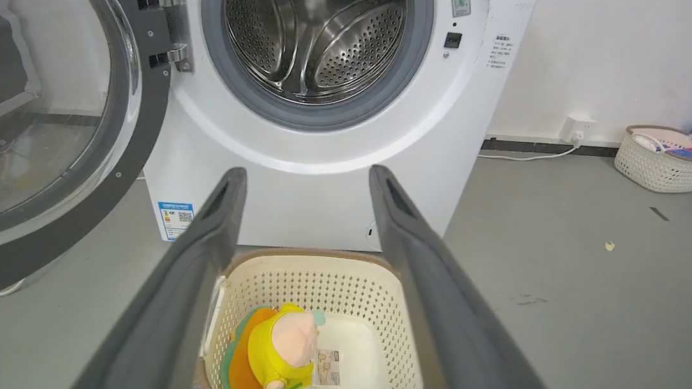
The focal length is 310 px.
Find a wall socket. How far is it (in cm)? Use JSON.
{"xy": [578, 124], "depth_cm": 105.1}
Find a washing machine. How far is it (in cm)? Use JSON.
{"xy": [286, 58], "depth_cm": 84.3}
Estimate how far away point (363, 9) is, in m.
0.752
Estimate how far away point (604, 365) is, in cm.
52.1
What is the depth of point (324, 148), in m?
0.561
